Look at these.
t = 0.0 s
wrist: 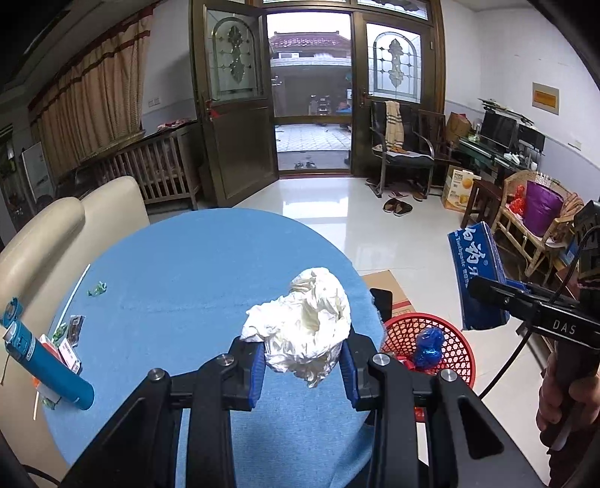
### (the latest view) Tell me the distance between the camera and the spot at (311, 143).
2.72 m.

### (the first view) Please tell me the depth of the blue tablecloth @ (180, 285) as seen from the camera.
0.49 m.

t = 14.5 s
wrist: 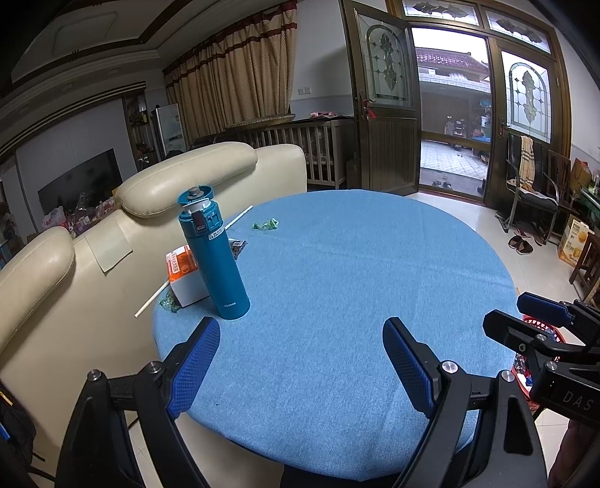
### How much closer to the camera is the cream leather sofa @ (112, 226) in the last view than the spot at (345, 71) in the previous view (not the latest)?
1.54 m.

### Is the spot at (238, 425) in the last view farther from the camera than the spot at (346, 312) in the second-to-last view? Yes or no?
Yes.

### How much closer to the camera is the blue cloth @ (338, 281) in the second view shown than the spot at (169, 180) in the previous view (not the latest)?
1.48 m.

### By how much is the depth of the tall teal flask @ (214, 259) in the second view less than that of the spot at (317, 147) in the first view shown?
2.42 m.

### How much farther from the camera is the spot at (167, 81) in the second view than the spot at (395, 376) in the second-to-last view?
2.95 m.

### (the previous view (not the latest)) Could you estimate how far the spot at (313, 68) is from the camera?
2.01 m.

